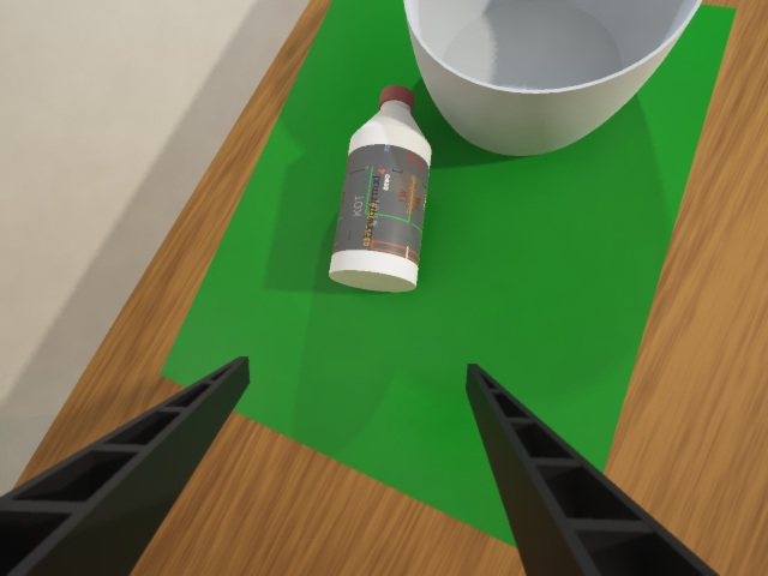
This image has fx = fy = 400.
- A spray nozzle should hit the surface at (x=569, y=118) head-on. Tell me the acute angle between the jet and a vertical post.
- Roughly 85°.
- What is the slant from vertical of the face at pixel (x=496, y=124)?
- Roughly 6°.
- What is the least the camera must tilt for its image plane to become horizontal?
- Roughly 17°.
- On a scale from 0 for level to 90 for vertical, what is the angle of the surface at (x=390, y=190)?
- Roughly 21°.
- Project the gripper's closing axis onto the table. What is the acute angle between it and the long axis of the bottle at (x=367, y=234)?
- Roughly 84°.
